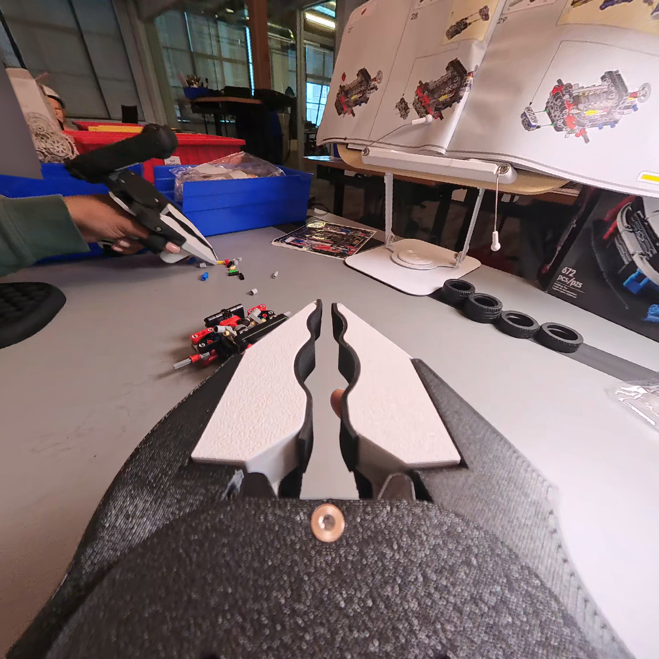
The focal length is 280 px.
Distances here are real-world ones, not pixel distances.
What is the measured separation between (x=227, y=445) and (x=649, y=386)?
1.288 feet

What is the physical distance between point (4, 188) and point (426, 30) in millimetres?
692

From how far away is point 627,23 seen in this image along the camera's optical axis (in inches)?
10.72

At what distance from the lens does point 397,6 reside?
38.2cm

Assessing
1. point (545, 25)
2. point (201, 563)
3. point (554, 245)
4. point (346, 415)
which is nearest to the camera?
point (201, 563)

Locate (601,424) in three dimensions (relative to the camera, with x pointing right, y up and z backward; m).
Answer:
(0.235, -0.082, -0.238)

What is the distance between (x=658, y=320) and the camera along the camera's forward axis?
1.107 feet

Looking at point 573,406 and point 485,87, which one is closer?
point 573,406

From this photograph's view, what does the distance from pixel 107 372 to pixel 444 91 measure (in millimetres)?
502

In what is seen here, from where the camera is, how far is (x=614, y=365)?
0.303 meters

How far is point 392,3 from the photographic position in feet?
1.270

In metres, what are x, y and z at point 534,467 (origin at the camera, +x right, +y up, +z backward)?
(0.149, -0.100, -0.201)

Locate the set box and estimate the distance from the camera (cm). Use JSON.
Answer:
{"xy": [606, 263], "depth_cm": 36.6}

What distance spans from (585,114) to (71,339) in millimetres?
592

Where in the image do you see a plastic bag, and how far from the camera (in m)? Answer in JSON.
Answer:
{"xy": [638, 399], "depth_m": 0.255}

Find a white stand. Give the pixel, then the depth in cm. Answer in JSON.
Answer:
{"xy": [414, 263], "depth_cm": 47.8}

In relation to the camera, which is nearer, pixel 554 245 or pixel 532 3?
pixel 532 3

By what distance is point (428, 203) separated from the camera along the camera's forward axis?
2.631 meters

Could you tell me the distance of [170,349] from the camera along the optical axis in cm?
28.5

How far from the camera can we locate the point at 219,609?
0.040m
